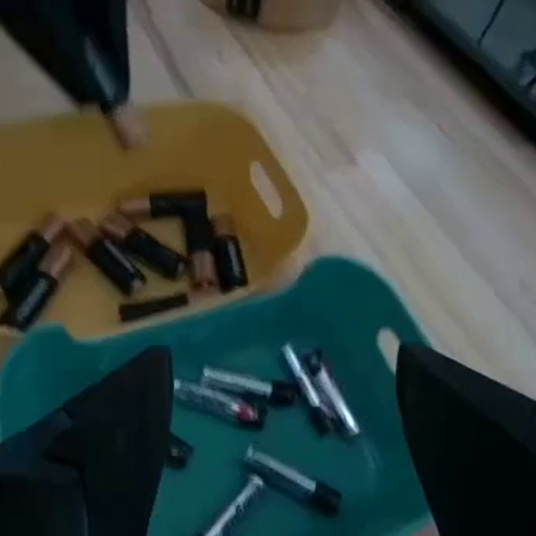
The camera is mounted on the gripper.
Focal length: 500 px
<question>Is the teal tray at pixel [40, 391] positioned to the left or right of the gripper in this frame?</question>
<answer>left</answer>
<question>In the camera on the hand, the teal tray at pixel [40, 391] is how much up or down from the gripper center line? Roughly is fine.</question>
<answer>4 cm down</answer>
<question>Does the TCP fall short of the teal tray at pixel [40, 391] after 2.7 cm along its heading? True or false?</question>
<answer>true</answer>
